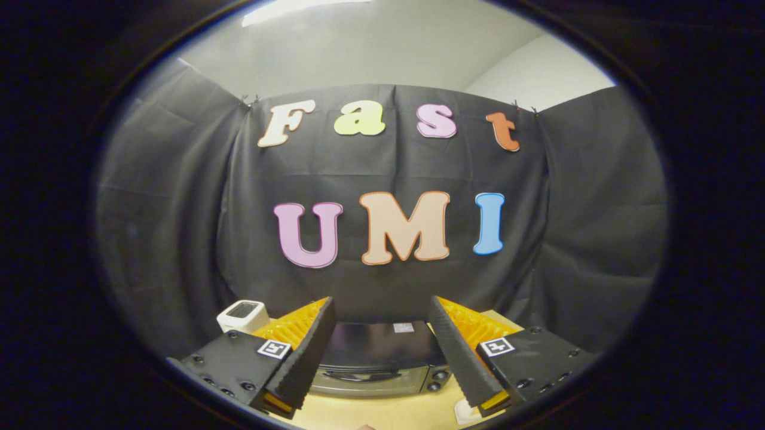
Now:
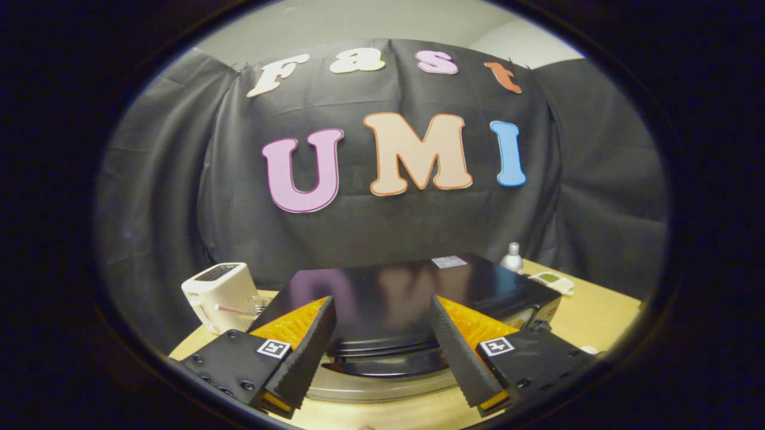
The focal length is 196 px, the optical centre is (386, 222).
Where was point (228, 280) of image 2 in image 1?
[253, 318]
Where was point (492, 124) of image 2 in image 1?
[478, 197]
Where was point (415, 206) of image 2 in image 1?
[399, 271]
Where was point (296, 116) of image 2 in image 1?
[303, 181]
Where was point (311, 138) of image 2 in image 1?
[315, 209]
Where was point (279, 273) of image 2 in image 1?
[286, 309]
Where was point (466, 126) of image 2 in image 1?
[451, 202]
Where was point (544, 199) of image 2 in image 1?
[521, 260]
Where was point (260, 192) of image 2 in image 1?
[273, 243]
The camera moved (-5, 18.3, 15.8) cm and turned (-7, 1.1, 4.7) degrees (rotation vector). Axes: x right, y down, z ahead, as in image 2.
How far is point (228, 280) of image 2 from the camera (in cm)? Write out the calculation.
Same point in image 1: (253, 318)
Lens distortion: too large to triangulate
Depth by eye ≈ 28.3 cm
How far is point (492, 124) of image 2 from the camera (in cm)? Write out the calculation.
Same point in image 1: (478, 197)
Lens distortion: too large to triangulate
Depth by eye ≈ 58.8 cm
